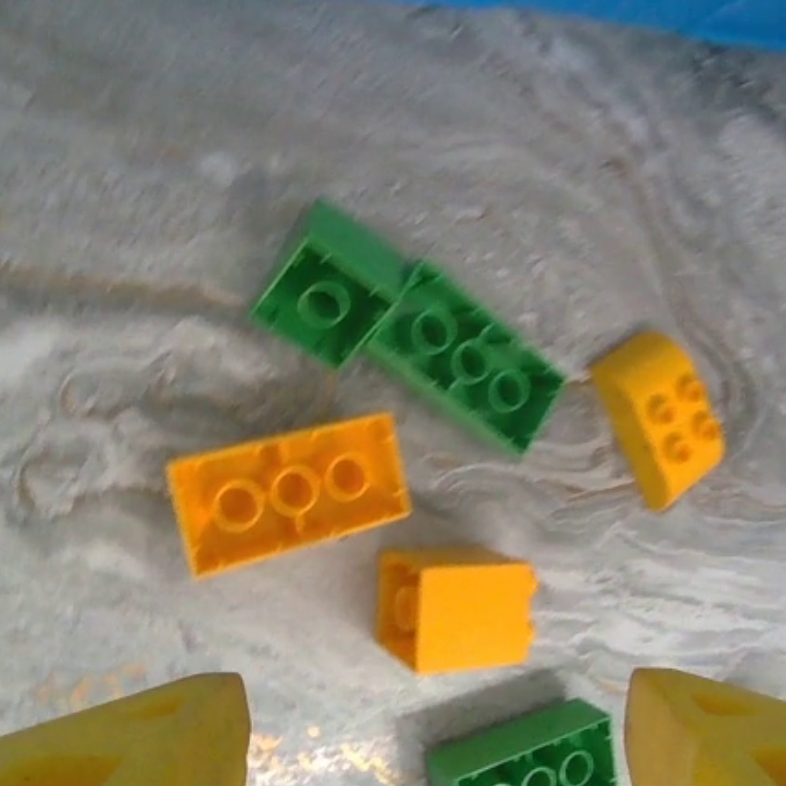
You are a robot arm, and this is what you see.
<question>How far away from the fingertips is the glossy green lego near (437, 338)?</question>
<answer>14.5 centimetres</answer>
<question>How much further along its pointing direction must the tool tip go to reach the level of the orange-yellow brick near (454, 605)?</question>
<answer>10.2 centimetres</answer>
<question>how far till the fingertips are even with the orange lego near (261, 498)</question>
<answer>10.1 centimetres</answer>
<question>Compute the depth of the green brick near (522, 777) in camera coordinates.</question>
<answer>23.9 centimetres</answer>
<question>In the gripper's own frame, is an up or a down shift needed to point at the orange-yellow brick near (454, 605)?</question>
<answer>Down</answer>
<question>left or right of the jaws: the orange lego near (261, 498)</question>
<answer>Left</answer>
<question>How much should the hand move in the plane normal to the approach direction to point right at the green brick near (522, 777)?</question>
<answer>Right: 3.0 centimetres, then down: 13.3 centimetres</answer>
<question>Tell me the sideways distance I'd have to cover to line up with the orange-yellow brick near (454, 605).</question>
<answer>Right: 0.6 centimetres</answer>
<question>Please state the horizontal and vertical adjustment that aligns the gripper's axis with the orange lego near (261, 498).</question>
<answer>Left: 4.7 centimetres, then down: 2.7 centimetres</answer>
